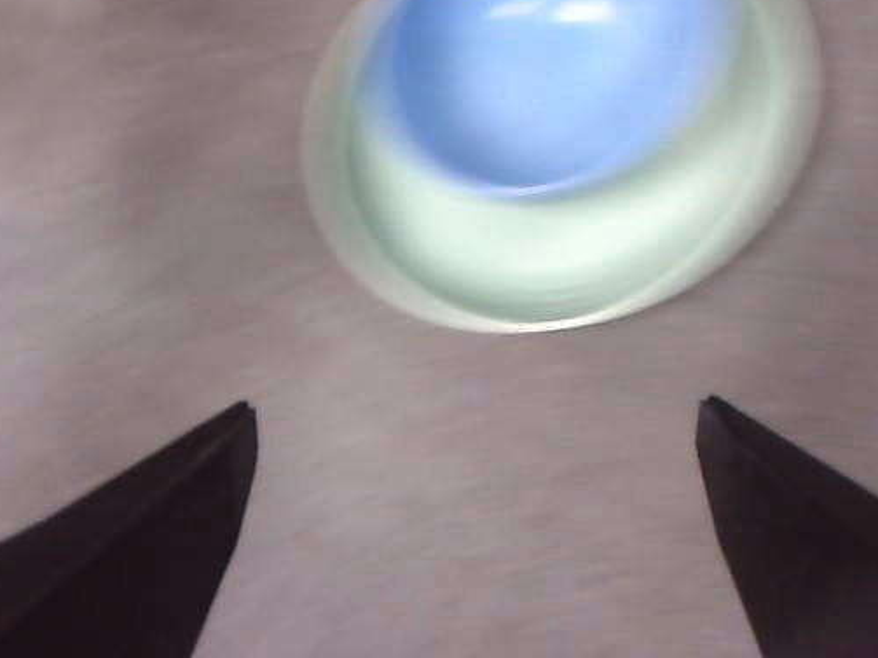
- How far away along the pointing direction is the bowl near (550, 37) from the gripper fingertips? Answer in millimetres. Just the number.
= 274
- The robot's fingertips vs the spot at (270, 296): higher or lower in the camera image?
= lower
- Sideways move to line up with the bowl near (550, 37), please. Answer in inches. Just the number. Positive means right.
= +1.4
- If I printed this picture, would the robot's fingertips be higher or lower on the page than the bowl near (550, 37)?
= lower
